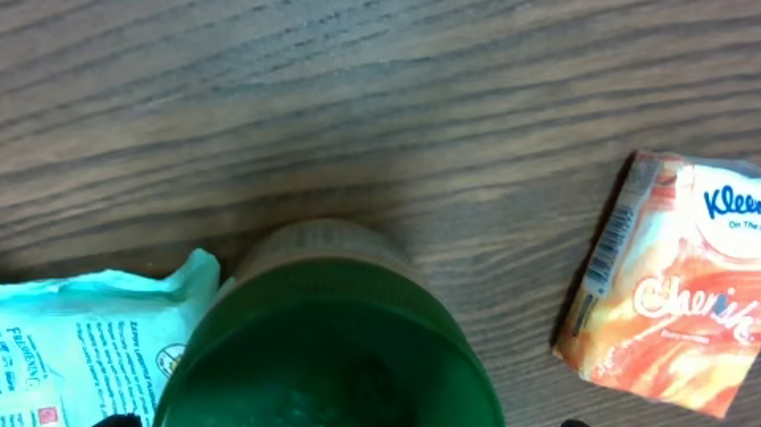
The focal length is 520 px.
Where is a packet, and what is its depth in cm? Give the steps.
Position in the image: (711, 228)
Edges: (642, 394), (738, 162)
Span in the image = sqrt((738 - 642)^2 + (394 - 162)^2) = 251 px
Real span ≈ 7.5 cm
Distance = focal length * real span / span in the image = 520 * 7.5 / 251 = 15.5 cm
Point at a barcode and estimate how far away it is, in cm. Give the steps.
Position in the image: (613, 241)
Edges: (595, 283), (627, 204)
Span in the image = sqrt((627 - 595)^2 + (283 - 204)^2) = 85 px
Real span ≈ 2.6 cm
Distance = focal length * real span / span in the image = 520 * 2.6 / 85 = 15.9 cm
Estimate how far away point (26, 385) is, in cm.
14.9
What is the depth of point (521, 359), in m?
0.181
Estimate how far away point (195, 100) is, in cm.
15.6
